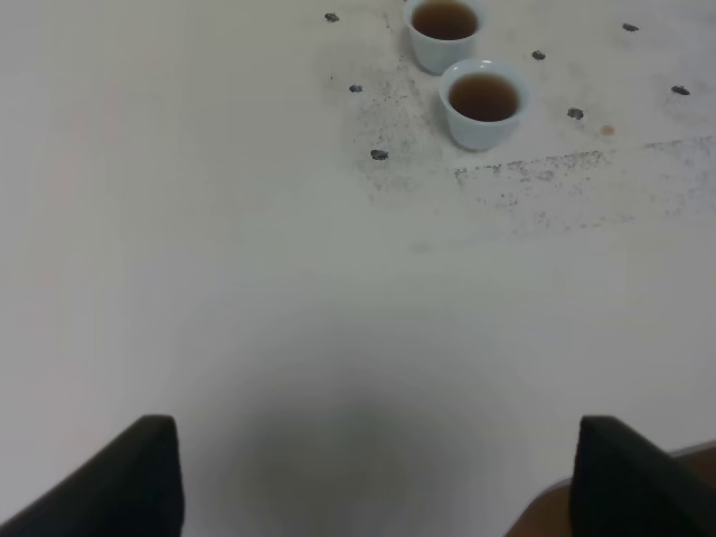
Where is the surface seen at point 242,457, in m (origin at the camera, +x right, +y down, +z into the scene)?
(-0.055, 0.084, 0.310)

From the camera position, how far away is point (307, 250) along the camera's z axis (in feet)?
1.24

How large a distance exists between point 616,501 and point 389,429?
23.4 cm

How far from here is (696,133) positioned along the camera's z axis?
0.44 m

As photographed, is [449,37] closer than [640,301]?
No

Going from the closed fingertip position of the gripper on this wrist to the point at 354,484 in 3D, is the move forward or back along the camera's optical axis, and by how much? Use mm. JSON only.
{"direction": "forward", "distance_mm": 181}

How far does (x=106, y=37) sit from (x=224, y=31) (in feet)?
0.27

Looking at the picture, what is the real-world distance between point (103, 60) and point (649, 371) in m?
0.40

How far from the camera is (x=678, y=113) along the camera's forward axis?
0.45m

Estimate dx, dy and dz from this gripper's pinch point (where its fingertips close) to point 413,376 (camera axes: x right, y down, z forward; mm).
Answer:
(21, 21, 212)

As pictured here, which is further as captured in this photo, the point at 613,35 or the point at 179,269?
the point at 613,35

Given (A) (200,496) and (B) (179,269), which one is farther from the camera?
(B) (179,269)

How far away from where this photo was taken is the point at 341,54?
1.566ft

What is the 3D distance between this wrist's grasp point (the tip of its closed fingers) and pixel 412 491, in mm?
193

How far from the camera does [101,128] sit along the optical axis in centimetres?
43.2

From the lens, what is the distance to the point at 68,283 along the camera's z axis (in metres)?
0.36

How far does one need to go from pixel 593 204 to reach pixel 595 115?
0.08m

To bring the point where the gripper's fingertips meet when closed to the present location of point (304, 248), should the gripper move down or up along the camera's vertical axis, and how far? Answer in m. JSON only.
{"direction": "up", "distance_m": 0.044}

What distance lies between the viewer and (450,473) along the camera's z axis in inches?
12.15

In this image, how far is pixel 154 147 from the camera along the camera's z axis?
42.4 cm

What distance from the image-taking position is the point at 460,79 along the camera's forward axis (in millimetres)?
425

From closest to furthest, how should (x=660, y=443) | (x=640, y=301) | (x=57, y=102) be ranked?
(x=660, y=443) < (x=640, y=301) < (x=57, y=102)

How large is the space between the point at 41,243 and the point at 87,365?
8.7 centimetres

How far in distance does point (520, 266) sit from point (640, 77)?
0.19 meters

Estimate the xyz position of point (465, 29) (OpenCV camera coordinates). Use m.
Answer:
(0.069, -0.164, 0.460)

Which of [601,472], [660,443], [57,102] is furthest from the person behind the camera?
[57,102]

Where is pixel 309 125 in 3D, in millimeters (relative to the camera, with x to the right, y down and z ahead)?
(-35, -95, 437)
